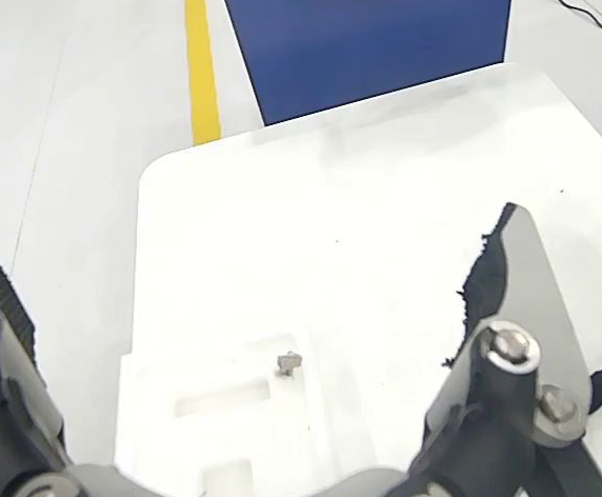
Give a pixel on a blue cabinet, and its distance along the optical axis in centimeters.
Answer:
[369, 7], 70.0 centimeters

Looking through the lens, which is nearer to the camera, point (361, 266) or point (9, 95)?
point (361, 266)

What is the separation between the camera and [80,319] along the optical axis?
1.331m

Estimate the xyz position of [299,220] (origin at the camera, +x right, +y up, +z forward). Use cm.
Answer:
(-0.2, 3.5, 64.4)

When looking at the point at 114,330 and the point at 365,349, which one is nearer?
the point at 365,349

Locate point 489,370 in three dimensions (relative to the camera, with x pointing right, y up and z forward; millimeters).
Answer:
(29, -19, 84)

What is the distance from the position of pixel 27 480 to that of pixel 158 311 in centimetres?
55.3

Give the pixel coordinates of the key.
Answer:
[286,363]

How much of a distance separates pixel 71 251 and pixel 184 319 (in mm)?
1043

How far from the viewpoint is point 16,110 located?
192.4 centimetres

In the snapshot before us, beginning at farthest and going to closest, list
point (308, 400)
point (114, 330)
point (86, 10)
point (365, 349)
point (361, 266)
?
point (86, 10)
point (114, 330)
point (361, 266)
point (365, 349)
point (308, 400)

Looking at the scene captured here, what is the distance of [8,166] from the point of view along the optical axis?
1.729 m

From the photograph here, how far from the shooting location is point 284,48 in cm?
73.0

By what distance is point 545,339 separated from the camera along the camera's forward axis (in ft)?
0.307

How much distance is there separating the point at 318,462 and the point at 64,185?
1.476m

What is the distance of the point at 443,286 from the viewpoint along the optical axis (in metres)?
0.563

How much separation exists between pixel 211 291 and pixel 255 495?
0.760 ft

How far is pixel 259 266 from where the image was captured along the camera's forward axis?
616 mm

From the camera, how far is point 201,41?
1.933 m
